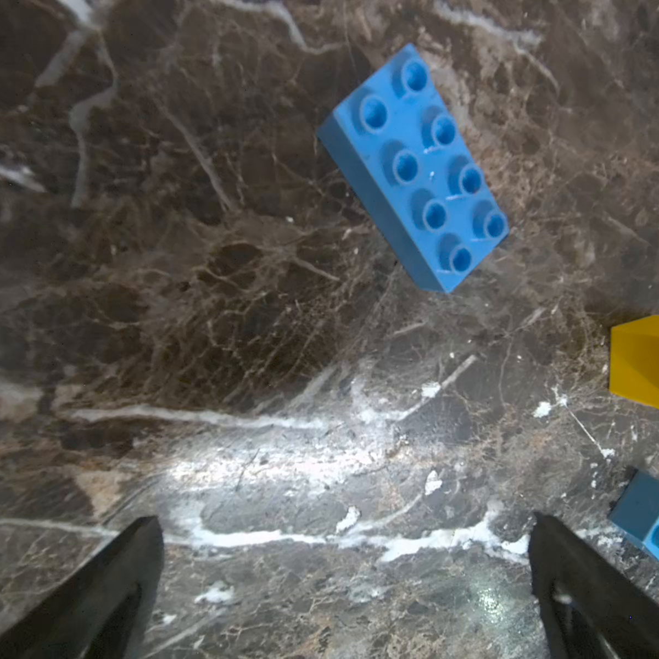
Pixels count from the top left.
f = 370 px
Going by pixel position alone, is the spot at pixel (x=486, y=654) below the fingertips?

yes

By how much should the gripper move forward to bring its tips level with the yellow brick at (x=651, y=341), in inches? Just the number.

3.1

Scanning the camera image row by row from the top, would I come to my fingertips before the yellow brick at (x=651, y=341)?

no

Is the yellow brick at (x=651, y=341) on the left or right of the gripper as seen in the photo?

right

